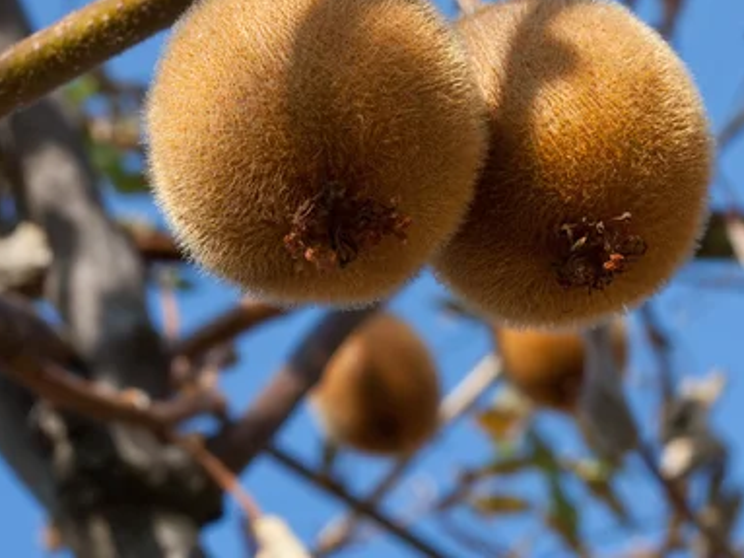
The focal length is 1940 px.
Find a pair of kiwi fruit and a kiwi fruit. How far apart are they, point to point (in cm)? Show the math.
Pair of kiwi fruit: at (426, 142), depth ≈ 31.3 cm
Kiwi fruit: at (315, 129), depth ≈ 30.8 cm
Gap in the image plane ≈ 1.8 cm
Depth gap = 31.3 - 30.8 = 0.5 cm
Total distance = √(gap in the image plane² + depth gap²) = √(1.8² + 0.5²) = 1.9 cm
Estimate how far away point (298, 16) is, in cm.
31.2
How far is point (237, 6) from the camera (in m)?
0.311
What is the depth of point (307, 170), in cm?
31.1
